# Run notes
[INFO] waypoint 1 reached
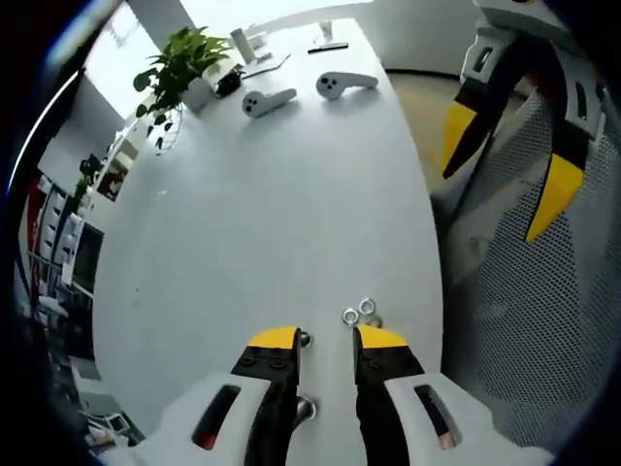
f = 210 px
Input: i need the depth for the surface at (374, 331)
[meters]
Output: 0.097 metres
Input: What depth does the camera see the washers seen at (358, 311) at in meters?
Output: 0.213 metres
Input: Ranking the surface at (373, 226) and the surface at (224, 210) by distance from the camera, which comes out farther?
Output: the surface at (224, 210)
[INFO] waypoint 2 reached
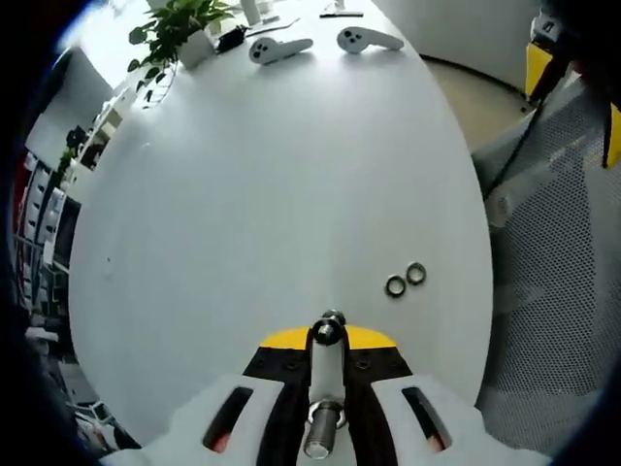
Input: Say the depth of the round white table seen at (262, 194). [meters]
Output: 0.203 metres
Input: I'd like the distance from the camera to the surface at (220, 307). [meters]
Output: 0.176 metres
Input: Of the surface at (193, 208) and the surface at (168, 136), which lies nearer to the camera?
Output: the surface at (193, 208)
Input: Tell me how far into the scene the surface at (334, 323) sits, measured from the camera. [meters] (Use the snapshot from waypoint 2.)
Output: 0.117 metres
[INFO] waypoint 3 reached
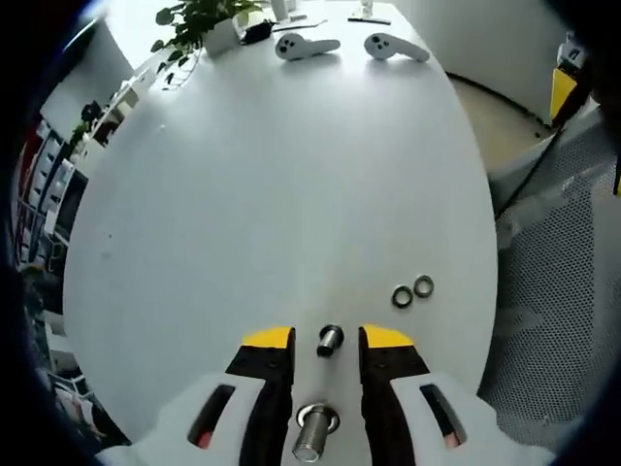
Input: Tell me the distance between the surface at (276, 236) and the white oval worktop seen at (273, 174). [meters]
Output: 0.069 metres
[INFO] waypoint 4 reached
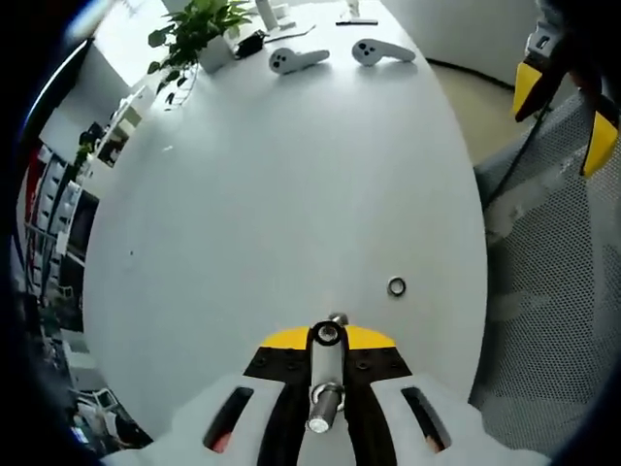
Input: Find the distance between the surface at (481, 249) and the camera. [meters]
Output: 0.171 metres
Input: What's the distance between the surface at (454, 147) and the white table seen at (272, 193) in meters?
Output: 0.243 metres
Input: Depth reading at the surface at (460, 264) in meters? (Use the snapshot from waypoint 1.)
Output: 0.197 metres
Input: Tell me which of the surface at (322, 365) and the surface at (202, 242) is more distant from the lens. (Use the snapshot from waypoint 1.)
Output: the surface at (202, 242)
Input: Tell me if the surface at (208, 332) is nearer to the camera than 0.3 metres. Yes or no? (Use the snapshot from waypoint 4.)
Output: yes
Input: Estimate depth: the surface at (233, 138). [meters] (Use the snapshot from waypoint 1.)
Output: 0.395 metres
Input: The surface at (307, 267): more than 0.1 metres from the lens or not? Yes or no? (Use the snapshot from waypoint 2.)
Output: yes
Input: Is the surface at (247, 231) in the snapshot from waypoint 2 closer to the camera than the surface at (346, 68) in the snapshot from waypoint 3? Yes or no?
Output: yes
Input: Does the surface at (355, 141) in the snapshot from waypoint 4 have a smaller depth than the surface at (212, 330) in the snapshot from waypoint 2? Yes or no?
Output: no
